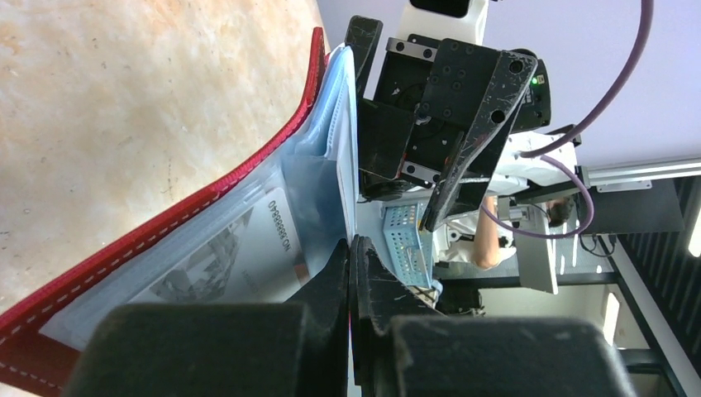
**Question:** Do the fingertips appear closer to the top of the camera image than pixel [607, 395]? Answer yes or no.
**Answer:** Yes.

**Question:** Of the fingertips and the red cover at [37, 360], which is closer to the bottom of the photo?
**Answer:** The red cover at [37, 360].

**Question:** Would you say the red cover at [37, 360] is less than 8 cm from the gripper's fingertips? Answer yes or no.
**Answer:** No.

